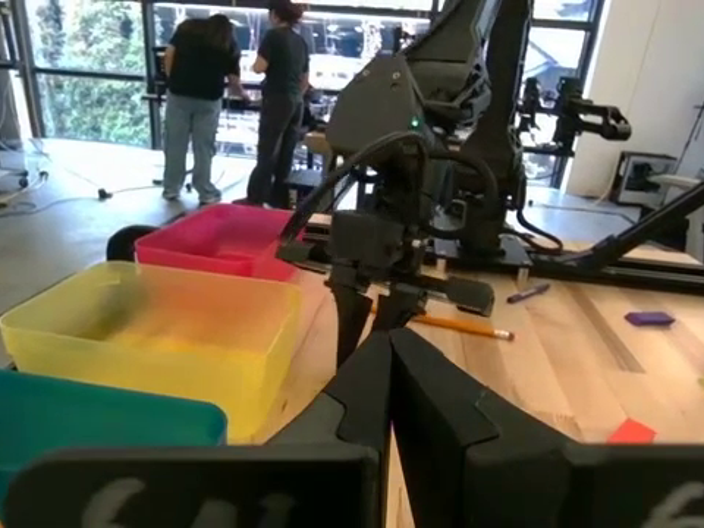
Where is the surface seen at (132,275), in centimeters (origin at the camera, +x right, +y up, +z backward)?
(-19.4, -1.0, -41.4)

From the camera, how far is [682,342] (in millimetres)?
498

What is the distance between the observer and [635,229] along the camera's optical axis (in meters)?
0.608

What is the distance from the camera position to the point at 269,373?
0.320 meters

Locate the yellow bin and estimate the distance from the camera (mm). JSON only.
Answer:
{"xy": [148, 330], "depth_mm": 426}

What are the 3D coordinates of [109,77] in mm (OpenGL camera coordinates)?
(-2139, 1645, -4124)

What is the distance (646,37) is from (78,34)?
461.1 centimetres

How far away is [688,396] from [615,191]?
13.850 feet

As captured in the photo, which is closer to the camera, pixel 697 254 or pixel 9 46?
pixel 697 254

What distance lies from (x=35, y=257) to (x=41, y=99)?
2545mm

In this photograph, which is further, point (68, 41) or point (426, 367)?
point (68, 41)

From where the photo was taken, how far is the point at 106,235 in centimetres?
287.4

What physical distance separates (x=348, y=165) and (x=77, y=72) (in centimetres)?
482.1

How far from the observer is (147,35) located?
13.042 ft

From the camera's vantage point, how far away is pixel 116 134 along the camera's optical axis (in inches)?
169.15

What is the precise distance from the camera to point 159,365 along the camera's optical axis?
0.293 metres

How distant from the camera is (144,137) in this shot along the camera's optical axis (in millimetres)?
4273

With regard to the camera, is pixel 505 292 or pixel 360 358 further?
pixel 505 292
